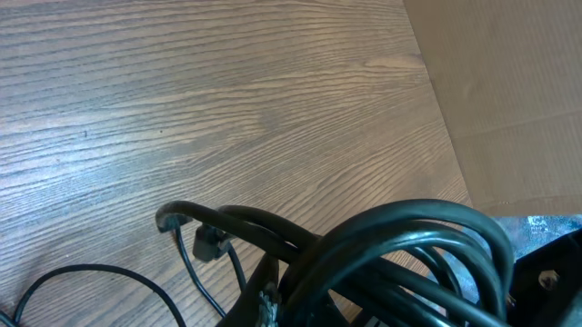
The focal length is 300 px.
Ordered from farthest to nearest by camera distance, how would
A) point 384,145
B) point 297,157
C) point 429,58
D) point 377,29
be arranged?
point 429,58
point 377,29
point 384,145
point 297,157

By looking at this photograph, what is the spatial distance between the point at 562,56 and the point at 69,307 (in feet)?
2.693

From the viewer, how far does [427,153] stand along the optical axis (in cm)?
65.4

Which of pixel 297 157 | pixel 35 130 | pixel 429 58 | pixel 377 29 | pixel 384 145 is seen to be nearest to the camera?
pixel 35 130

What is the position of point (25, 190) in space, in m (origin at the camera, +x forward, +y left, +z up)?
(0.235, 0.213, -0.021)

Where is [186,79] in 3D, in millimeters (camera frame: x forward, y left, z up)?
(336, 120, 97)

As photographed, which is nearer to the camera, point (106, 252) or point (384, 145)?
point (106, 252)

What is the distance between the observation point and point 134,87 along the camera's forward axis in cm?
29.9

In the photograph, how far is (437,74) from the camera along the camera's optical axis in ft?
2.346

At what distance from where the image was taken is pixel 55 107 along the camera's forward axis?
10.08 inches

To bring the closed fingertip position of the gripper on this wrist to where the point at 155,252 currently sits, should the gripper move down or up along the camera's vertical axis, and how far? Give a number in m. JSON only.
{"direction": "down", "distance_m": 0.052}

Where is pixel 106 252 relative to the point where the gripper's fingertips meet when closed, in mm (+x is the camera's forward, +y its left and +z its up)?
(165, 163, -45)

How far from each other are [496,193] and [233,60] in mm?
688

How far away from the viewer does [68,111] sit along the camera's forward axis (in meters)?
0.261

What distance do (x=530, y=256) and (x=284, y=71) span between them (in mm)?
362

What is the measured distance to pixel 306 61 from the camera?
0.463 metres

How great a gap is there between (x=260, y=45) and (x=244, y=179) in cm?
19.2

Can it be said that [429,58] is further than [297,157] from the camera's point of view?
Yes

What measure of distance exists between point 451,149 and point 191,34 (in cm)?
65.5

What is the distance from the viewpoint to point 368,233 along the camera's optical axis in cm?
8.6

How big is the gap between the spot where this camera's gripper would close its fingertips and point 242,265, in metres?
0.261

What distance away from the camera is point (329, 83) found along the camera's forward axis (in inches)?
19.22

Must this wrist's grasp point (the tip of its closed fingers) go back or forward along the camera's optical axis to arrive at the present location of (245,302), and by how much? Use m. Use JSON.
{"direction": "back", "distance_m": 0.033}

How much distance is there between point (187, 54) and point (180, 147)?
0.370 feet

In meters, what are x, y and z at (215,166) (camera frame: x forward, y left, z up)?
(0.338, 0.088, -0.003)

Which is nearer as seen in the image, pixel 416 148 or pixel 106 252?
pixel 106 252

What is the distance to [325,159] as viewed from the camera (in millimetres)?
450
